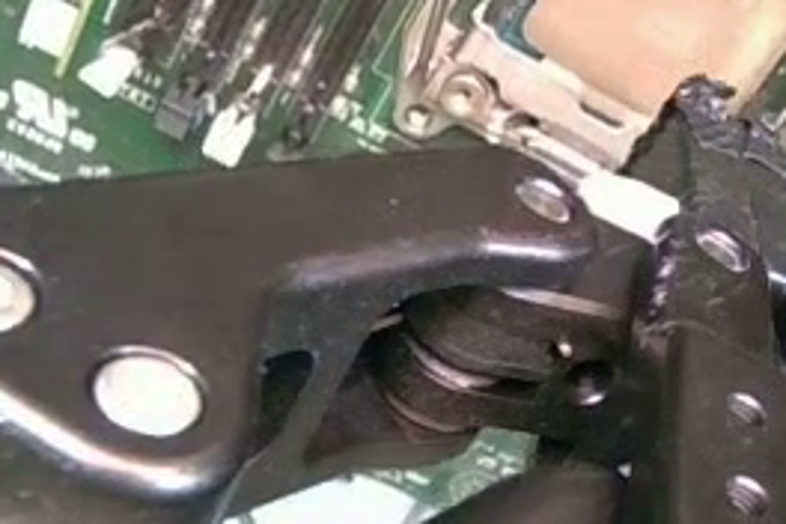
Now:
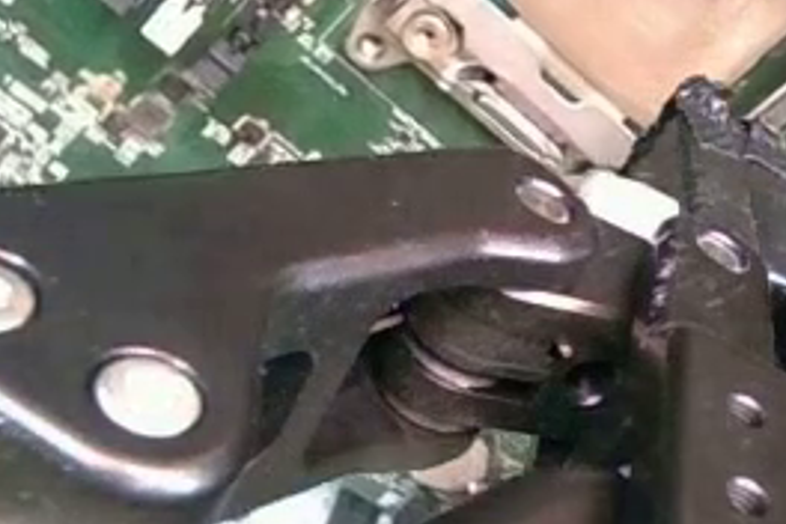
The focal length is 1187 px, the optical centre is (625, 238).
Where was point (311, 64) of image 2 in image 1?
[367, 145]
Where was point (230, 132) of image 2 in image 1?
hidden
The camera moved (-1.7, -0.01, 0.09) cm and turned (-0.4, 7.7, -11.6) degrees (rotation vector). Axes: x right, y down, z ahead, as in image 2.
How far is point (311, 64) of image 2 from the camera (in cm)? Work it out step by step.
Match in image 1: (367, 145)
Lens distortion: small
Without the rotation = (367, 145) rotated by (0.4, -7.7, 11.6) degrees = (221, 65)
Parallax in x = 221 - 311 = -90 px
Pixels from centre = 221 - 625 = -404 px
Depth = (focal length * move right - pixels from centre * move ahead) / parallax = (1187 * (-1.7) - (-404) * 0.09) / (-90) = (-2017.9 - (-36.36)) / (-90) = -1981.54 / (-90) = 22.0 cm
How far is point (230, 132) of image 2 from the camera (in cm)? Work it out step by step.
Match in image 1: hidden, so can't triangulate
Depth by eye: about 23.6 cm
